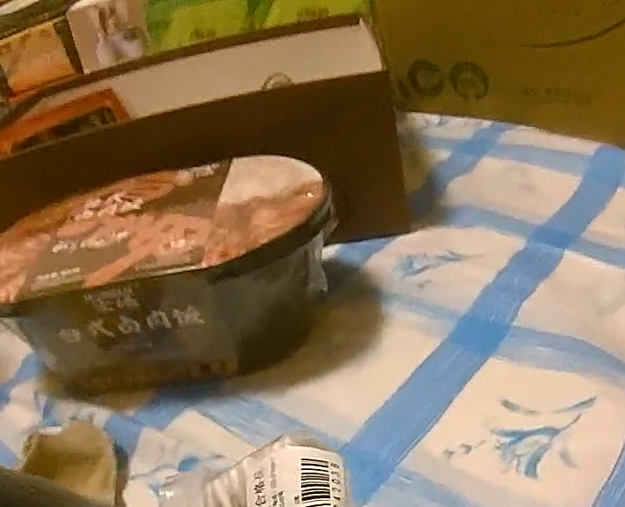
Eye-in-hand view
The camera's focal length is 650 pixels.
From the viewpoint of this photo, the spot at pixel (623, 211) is 43 cm away.
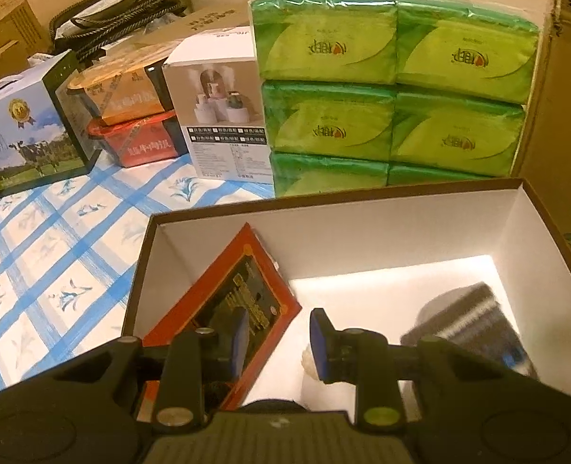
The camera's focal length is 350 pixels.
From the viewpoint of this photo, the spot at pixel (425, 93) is 29 cm away.
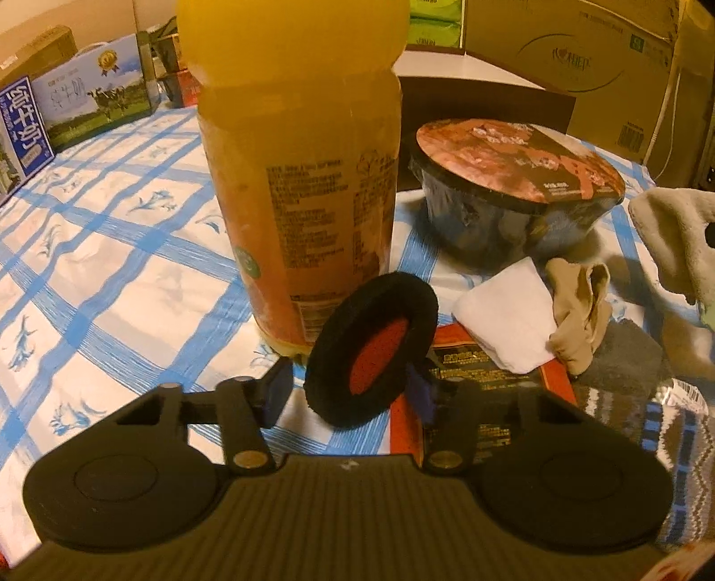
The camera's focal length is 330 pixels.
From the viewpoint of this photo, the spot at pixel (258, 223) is 13 cm away.
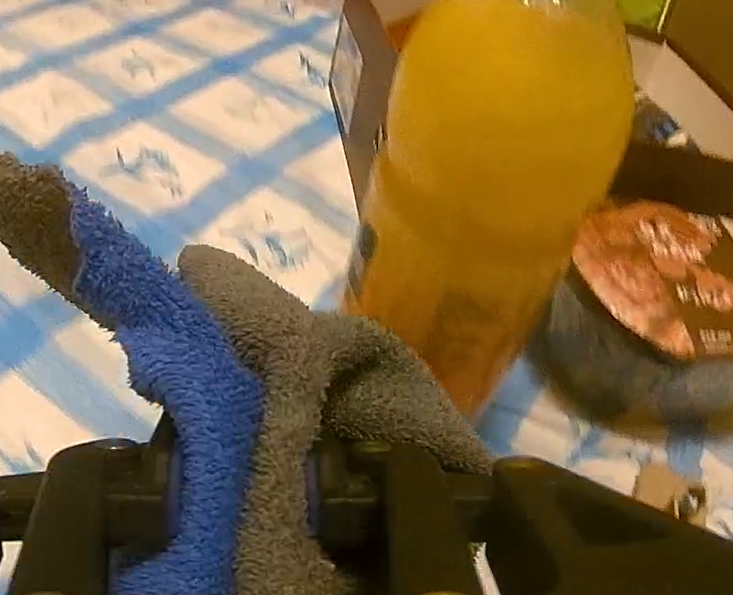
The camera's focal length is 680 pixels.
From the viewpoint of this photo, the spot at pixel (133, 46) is 58 cm away.
